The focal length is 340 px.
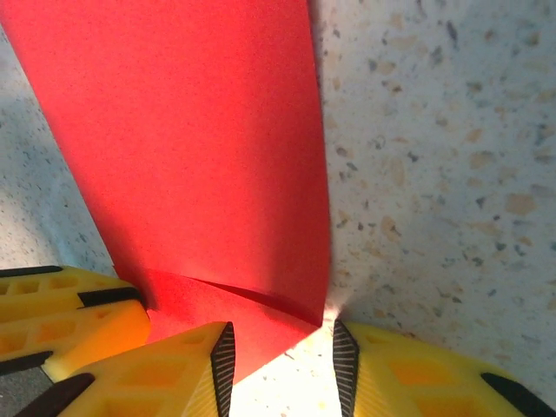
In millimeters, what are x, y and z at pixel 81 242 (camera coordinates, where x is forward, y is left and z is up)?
(158, 93, -14)

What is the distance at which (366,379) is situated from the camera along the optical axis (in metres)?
0.063

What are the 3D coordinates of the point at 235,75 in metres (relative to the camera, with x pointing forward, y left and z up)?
(0.080, 0.010, 0.032)

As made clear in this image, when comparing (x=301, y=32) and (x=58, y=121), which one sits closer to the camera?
(x=301, y=32)

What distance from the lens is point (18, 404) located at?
0.318ft

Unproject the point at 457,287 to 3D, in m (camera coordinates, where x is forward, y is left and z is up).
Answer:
(0.071, -0.038, -0.016)

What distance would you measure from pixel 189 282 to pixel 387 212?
3.03 inches

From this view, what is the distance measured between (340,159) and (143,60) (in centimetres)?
6.3

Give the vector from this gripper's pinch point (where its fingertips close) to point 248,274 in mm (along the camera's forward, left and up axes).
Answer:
(9, 11, 16)

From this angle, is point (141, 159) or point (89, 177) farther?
point (89, 177)

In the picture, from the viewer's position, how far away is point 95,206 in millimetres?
137

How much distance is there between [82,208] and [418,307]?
5.40 inches

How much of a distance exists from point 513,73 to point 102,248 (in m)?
0.153

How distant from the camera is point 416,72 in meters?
0.061

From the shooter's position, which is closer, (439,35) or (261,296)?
(439,35)

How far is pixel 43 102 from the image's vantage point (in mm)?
130

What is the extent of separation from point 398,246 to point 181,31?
7.3 centimetres

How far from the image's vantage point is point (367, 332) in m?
0.081

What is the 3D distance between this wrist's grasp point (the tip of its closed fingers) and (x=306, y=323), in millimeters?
8

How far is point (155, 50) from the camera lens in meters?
0.091

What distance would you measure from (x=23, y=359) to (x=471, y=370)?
0.383 ft

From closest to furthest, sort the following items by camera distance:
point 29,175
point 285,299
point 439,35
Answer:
point 439,35 → point 285,299 → point 29,175

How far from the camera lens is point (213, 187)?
0.097 m

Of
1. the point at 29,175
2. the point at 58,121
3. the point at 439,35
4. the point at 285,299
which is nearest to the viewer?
the point at 439,35

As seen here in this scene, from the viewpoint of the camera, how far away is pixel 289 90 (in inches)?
2.93

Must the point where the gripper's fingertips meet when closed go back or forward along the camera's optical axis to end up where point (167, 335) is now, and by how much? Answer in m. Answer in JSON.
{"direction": "forward", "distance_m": 0.052}

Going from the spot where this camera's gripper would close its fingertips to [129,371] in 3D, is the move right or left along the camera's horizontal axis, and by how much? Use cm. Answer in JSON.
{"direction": "left", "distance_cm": 3.0}
